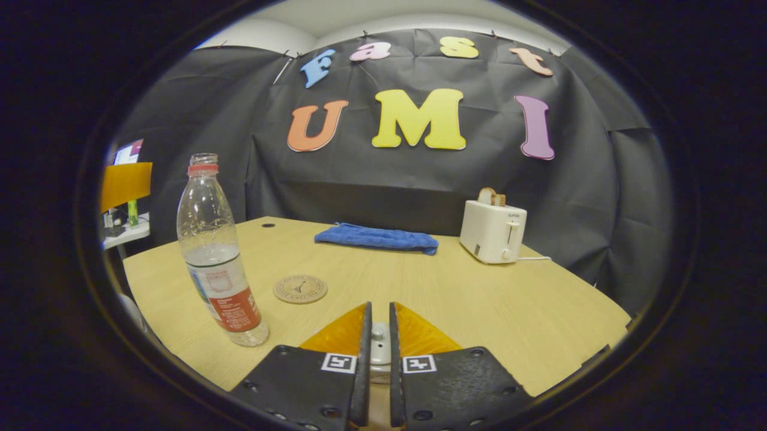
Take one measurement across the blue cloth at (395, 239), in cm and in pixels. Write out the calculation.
Physical span ≈ 34.3 cm
Opposite edges: (322, 231), (437, 245)
Span in the image = √((437 − 322)² + (245 − 231)²) = 116 px
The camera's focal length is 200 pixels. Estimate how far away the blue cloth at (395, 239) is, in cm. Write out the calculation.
Depth = focal length × physical span ÷ span in the image = 200 × 34.3 ÷ 116 = 59.1 cm
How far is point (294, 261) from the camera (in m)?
0.40
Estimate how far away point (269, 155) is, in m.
0.93
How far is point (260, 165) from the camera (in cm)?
97.8
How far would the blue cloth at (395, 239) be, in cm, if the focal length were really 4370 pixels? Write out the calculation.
Depth = focal length × physical span ÷ span in the image = 4370 × 34.3 ÷ 116 = 1292.2 cm
